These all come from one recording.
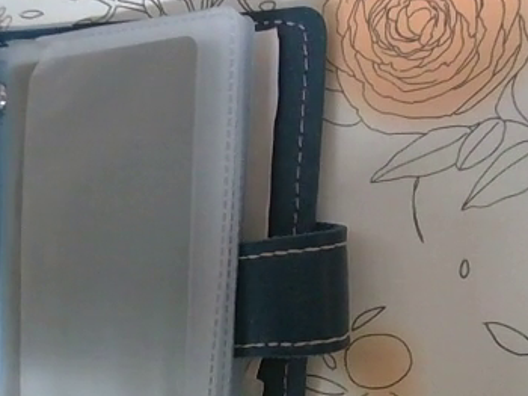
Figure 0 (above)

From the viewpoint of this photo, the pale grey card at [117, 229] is twelve centimetres away.
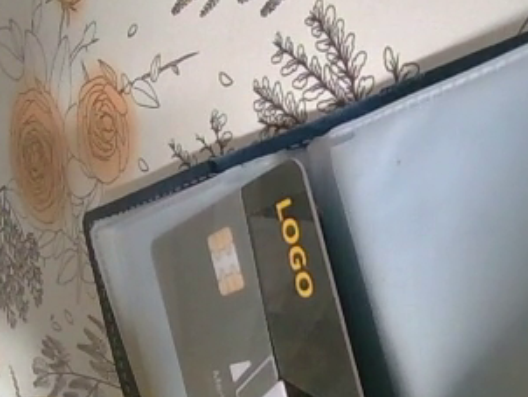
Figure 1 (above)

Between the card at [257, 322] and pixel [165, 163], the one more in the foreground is the card at [257, 322].
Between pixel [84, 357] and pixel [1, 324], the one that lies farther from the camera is pixel [1, 324].
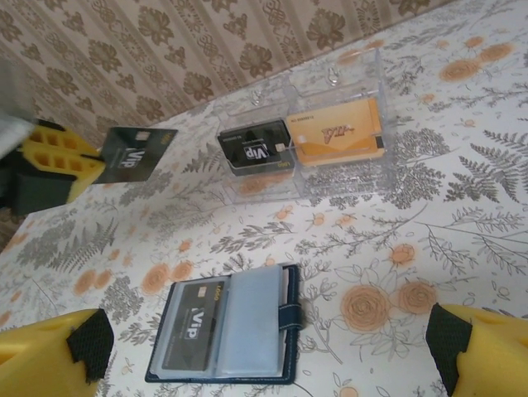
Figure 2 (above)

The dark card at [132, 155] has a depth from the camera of twenty-eight centimetres.
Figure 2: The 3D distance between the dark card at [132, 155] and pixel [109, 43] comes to forty-eight centimetres.
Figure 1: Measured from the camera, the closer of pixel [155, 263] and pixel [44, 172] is pixel [155, 263].
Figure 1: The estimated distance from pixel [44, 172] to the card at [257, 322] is eleven centimetres.
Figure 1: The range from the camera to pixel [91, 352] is twenty centimetres.
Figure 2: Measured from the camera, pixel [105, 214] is fifty-seven centimetres away.
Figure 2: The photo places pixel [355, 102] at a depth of thirty centimetres.
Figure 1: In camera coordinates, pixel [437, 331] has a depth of nine centimetres.
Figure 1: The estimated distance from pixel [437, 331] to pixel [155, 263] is seven centimetres.
